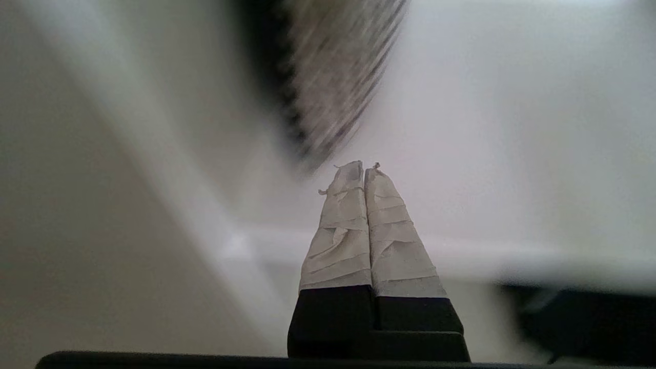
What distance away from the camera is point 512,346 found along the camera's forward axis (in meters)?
0.66

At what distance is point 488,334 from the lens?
2.226 ft

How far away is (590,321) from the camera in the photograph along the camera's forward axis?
2.059 feet

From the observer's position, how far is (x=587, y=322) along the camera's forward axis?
628mm
